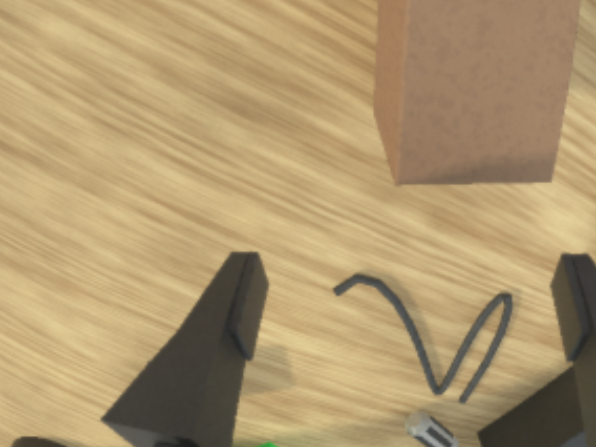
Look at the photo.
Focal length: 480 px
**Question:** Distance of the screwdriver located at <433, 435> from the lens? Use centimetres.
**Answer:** About 24.1 centimetres from the camera.

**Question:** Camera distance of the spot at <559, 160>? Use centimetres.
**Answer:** Somewhere near 17.4 centimetres.

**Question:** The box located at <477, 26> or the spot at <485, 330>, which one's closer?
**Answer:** Going with the box located at <477, 26>.

